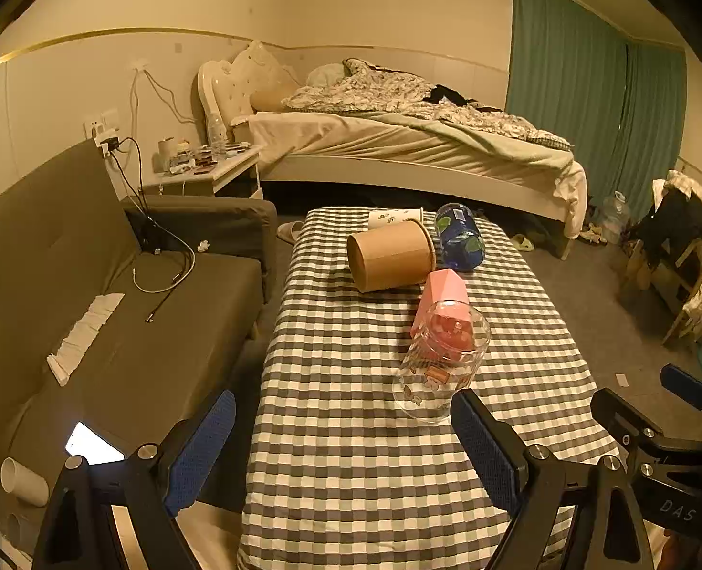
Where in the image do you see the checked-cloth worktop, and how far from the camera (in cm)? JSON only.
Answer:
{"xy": [353, 484], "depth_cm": 19.5}

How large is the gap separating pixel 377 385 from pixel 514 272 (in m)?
0.321

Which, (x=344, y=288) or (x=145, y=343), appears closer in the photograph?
(x=344, y=288)

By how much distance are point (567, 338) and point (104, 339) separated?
0.924 metres

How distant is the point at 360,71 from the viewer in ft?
4.998

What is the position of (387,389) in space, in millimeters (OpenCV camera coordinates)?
(35, 100, 269)

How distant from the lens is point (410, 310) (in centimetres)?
35.6

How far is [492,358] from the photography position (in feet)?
0.986

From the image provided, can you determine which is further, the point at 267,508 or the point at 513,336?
the point at 513,336

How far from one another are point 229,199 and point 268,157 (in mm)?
685

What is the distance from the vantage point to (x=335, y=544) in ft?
0.507

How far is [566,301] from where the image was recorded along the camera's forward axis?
3.948 feet

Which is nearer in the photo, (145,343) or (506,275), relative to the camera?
(506,275)

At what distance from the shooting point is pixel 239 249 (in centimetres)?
80.5

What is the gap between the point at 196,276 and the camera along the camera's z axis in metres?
0.712

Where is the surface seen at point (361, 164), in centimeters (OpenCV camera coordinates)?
(5.2, -59.7, 136.6)

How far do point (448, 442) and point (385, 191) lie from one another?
163.9 cm

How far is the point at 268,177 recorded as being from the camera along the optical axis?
56.69 inches
